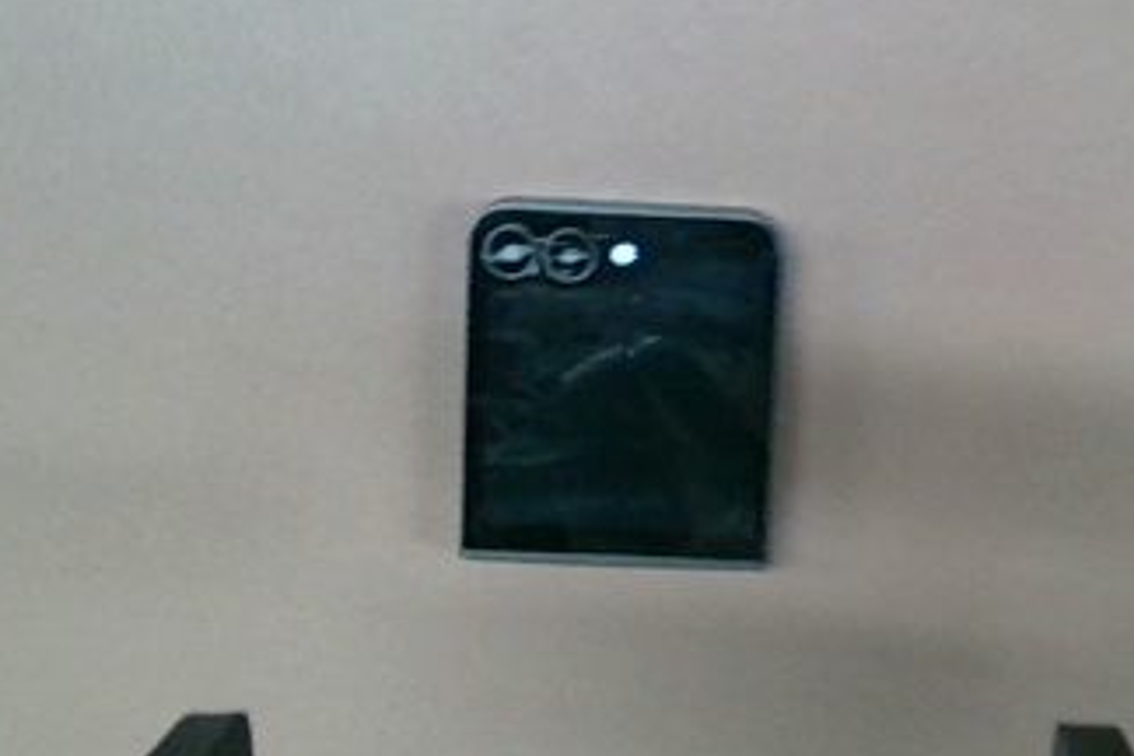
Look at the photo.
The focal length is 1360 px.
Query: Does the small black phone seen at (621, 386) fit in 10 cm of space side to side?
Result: yes
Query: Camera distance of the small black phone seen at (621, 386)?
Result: Approximately 0.316 m.
